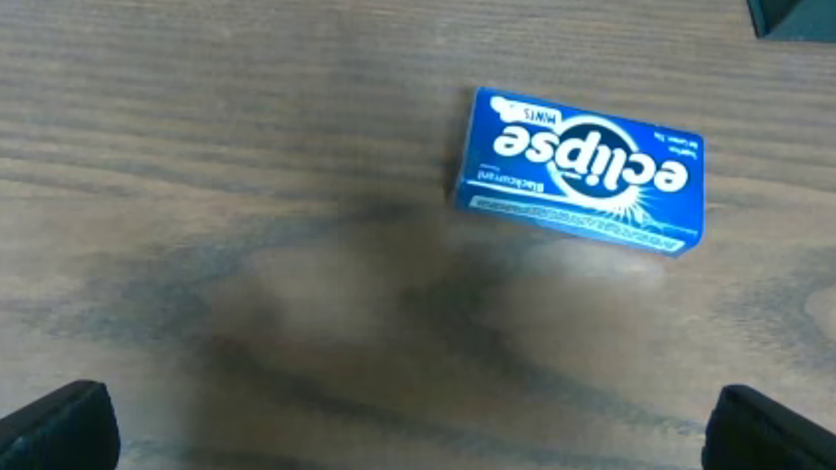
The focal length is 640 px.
| the blue mint box span across | 3.9 cm |
| the blue mint box observed depth | 19.8 cm |
| the blue mint box tip-to-tip length | 7.5 cm |
